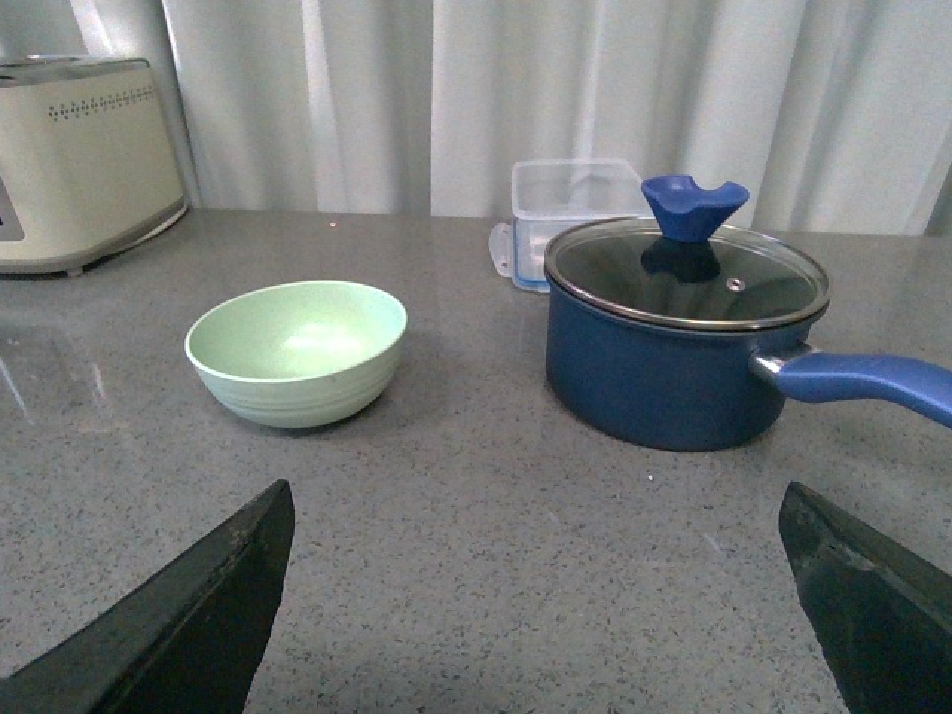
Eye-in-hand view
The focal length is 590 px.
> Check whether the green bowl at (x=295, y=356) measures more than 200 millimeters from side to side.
no
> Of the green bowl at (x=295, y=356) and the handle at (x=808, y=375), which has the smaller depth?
the handle
